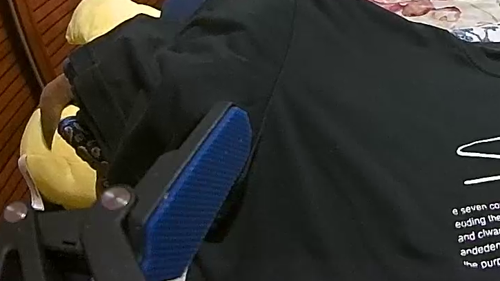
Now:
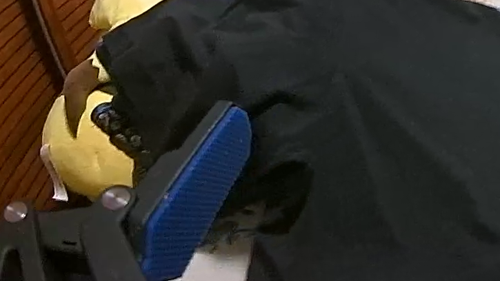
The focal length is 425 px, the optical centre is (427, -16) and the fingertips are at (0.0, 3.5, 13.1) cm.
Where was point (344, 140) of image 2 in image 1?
[280, 161]
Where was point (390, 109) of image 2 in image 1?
[331, 131]
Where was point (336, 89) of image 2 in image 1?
[273, 111]
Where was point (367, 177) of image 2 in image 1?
[302, 196]
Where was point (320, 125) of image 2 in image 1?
[257, 145]
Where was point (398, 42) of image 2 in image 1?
[346, 64]
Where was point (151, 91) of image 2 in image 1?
[108, 107]
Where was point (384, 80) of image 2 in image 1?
[327, 103]
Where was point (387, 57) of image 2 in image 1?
[333, 79]
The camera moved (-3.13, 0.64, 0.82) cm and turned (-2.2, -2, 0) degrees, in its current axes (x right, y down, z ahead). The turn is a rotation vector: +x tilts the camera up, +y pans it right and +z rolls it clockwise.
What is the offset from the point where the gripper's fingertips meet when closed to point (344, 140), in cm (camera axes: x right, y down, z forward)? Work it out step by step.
Match in image 1: (280, 161)
Lens distortion: too large to triangulate
Depth by eye ≈ 22.1 cm
Right of the camera ≈ -4.6 cm
Down from the camera ≈ 8.6 cm
From the fingertips = (right, down, depth) - fingertips = (-4.6, 8.6, 22.1) - (0.0, 3.5, 13.1) = (-4.6, 5.1, 9.0) cm
Would closing now pinch that exact spot? no
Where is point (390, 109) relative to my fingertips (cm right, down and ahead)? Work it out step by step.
Match in image 1: (331, 131)
Lens distortion: too large to triangulate
Depth by eye ≈ 25.6 cm
Right of the camera ≈ -2.3 cm
Down from the camera ≈ 7.8 cm
From the fingertips = (right, down, depth) - fingertips = (-2.3, 7.8, 25.6) - (0.0, 3.5, 13.1) = (-2.3, 4.3, 12.5) cm
Would closing now pinch that exact spot? no
